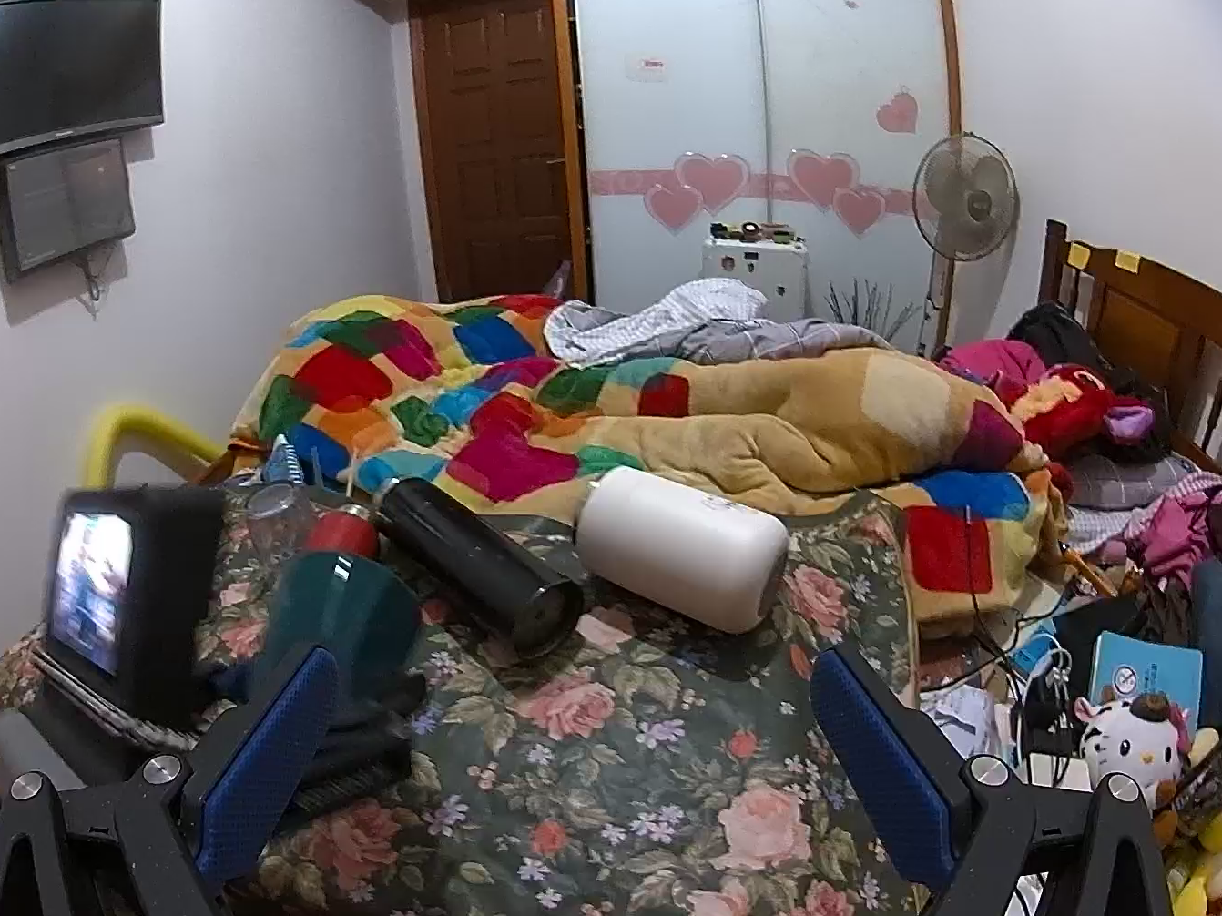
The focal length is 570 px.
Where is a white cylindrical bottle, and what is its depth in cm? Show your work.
Pixel: (677, 547)
Edges: (578, 515), (775, 583)
Size in pixels = sqrt((775 - 578)**2 + (583 - 515)**2) = 208 px
True size ~ 14.0 cm
Distance from the camera = focal length * true size / size in pixels = 570 * 14.0 / 208 = 38.4 cm
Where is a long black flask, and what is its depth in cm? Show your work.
Pixel: (483, 570)
Edges: (451, 599), (499, 531)
Size in pixels = sqrt((499 - 451)**2 + (599 - 531)**2) = 83 px
True size ~ 5.8 cm
Distance from the camera = focal length * true size / size in pixels = 570 * 5.8 / 83 = 39.8 cm
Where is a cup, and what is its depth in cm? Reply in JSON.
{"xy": [340, 619], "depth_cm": 21.1}
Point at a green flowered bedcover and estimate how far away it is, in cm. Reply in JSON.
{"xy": [633, 811], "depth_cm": 27.5}
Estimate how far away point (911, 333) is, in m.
1.86
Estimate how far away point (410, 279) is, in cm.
280.7
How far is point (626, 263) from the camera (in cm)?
211.9
